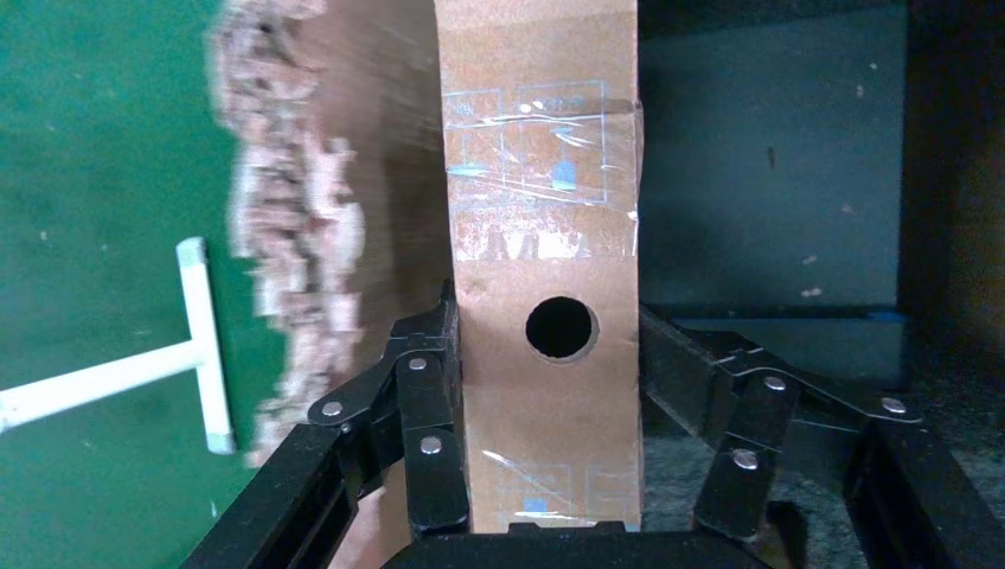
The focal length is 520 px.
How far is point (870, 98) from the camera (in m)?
0.245
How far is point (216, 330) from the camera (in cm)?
39.0
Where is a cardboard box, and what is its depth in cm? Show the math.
Position in the image: (542, 117)
Opposite edges: (454, 267), (635, 259)
Apparent span = sqrt((635 - 454)**2 + (267 - 259)**2) = 181 px
Physical span ~ 5.2 cm
Distance = focal length * physical span / apparent span = 520 * 5.2 / 181 = 14.9 cm
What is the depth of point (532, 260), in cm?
15.0
